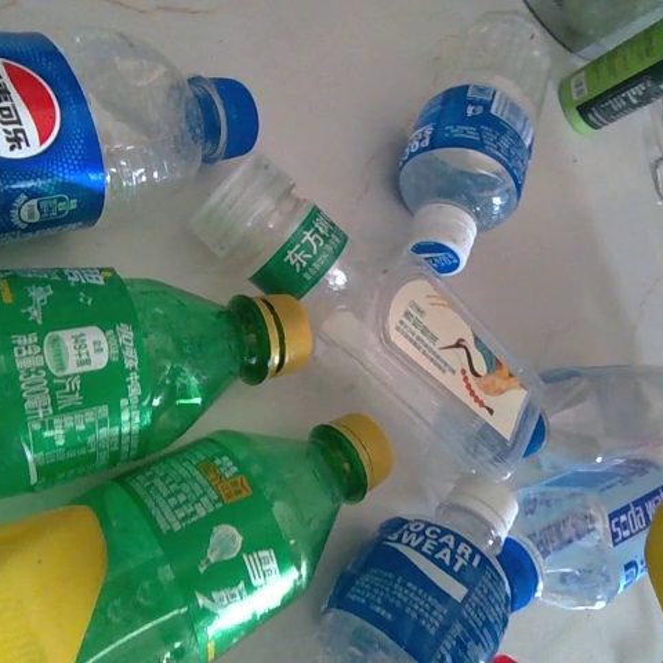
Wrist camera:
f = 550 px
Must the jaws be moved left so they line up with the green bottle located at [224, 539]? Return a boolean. true
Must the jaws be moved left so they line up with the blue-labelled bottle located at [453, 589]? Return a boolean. false
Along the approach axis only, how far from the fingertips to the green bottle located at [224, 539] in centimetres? 3.8cm
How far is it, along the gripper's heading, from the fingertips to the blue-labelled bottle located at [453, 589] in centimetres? 6.4cm
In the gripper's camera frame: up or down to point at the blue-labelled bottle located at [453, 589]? down
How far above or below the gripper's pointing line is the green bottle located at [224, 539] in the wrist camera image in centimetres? down 4.3cm
